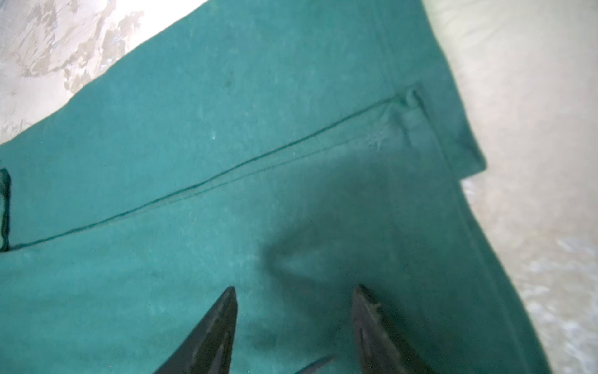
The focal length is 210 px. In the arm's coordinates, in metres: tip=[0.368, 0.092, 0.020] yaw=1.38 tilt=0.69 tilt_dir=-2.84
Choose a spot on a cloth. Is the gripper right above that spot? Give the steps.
Cloth: at (260, 159)
Where the gripper would land: (303, 292)
Gap right in the picture ≈ -0.024 m
Gap up in the picture ≈ 0.067 m
Picture right, in the arm's axes = (cos(yaw), sin(yaw)) = (cos(1.38), sin(1.38)) = (0.190, 0.982)
Picture up, in the arm's axes = (-sin(yaw), cos(yaw)) = (-0.982, 0.190)
Move = gap right × picture right + gap up × picture up = -0.024 × (0.190, 0.982) + 0.067 × (-0.982, 0.190) = (-0.070, -0.011) m
New position = tip + move = (0.368, 0.092) + (-0.070, -0.011) = (0.298, 0.081) m
Distance to move = √((-0.070)² + (-0.011)²) = 0.071 m
Lined up (within 0.02 m)? 0.071 ≥ 0.02, so no
